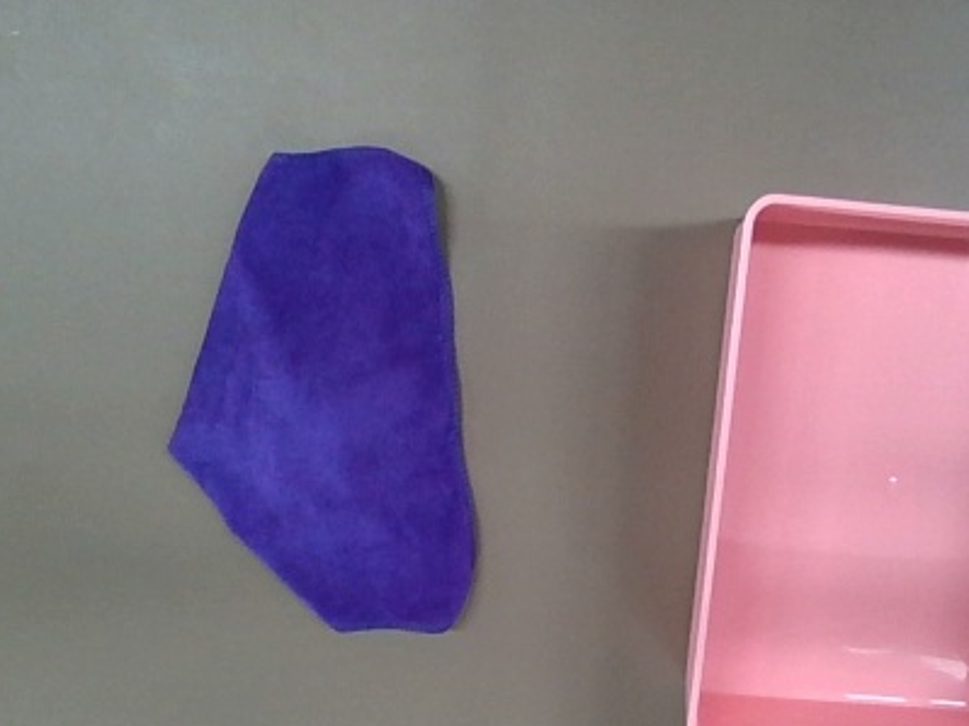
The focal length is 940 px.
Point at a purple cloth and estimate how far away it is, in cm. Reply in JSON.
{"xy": [316, 430], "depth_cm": 56.1}
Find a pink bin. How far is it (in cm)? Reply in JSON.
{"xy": [960, 413], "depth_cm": 56.1}
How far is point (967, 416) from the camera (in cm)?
56.1
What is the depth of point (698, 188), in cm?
53.3
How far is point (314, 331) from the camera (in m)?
0.55
